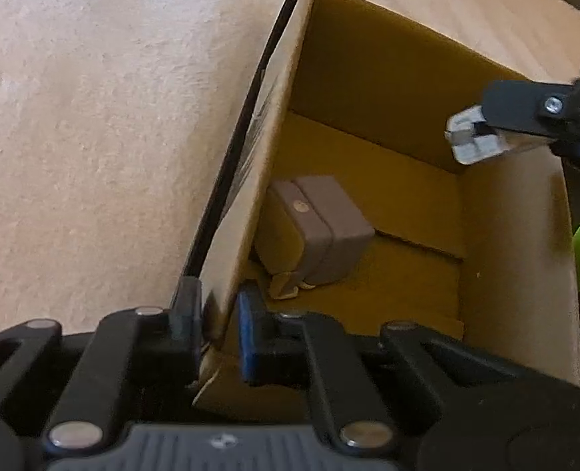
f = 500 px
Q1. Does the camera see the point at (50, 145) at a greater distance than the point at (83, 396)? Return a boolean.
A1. true

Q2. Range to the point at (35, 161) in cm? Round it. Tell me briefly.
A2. Looks like 23 cm.

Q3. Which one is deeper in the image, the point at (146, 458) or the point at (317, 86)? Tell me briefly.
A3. The point at (317, 86) is the farther one.

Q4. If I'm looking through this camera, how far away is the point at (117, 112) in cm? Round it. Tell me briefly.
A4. Approximately 27 cm.

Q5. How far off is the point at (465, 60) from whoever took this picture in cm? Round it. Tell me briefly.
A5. It's 25 cm away.

